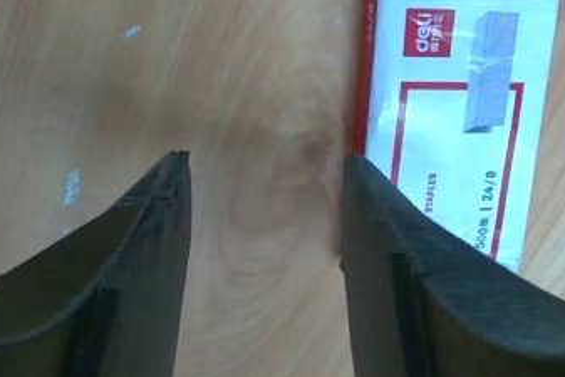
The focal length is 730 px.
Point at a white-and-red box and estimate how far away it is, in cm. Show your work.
Pixel: (458, 39)
Endpoints: (367, 114), (541, 129)
Span in pixels = √((541 - 367)² + (129 - 114)²) = 175 px
Physical span ≈ 3.8 cm
Depth = focal length · physical span / span in pixels = 730 · 3.8 / 175 = 15.9 cm
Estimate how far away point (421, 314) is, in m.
0.075
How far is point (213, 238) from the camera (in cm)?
16.7
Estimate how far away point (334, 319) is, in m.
0.177
